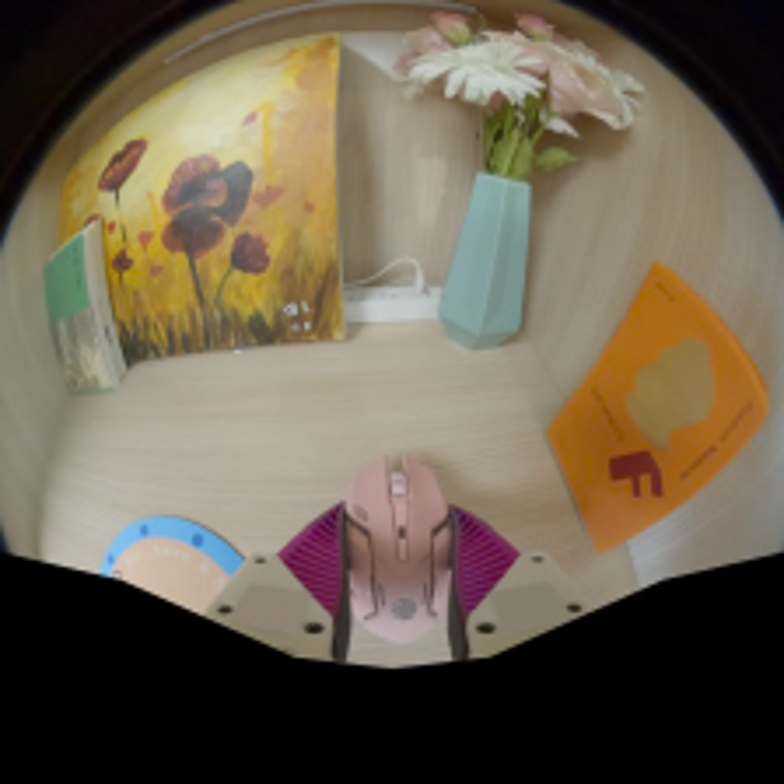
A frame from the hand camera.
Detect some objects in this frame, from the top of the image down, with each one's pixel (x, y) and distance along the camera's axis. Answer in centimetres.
1. teal vase: [481, 299]; 28.5 cm
2. white power strip: [358, 302]; 36.2 cm

